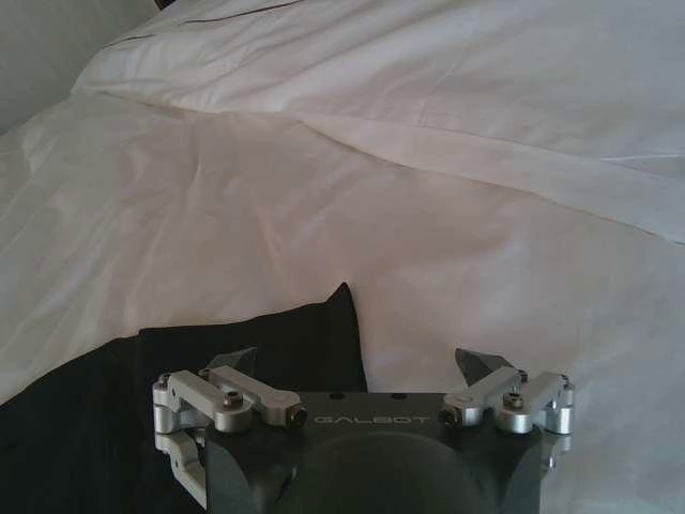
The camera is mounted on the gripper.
From the look of it, the surface at (146, 127) is 688 mm from the camera.
From the look of it, the surface at (42, 85) is 2655 mm from the camera.
From the look of it, the surface at (323, 354) is 248 mm from the camera.
From the look of it, the surface at (225, 261) is 331 mm from the camera.
